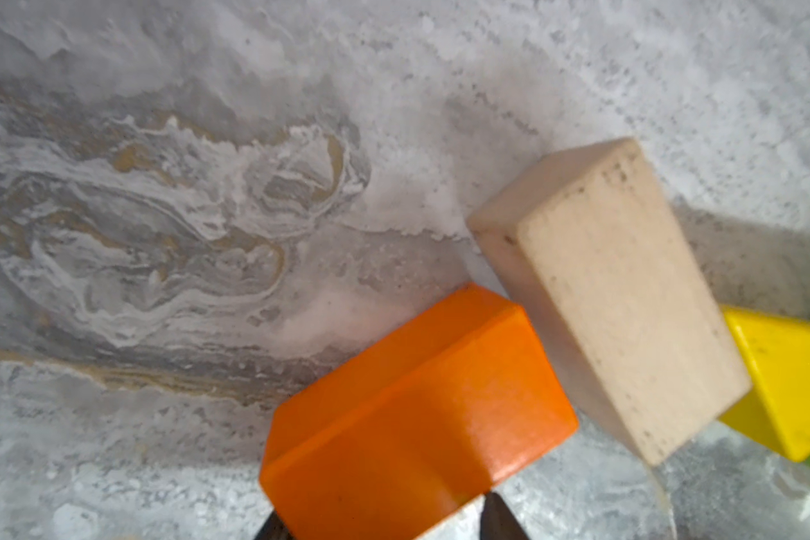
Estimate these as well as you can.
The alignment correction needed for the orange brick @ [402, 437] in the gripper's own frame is 2 mm to the right and 28 mm up.
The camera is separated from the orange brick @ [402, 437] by 77 mm.
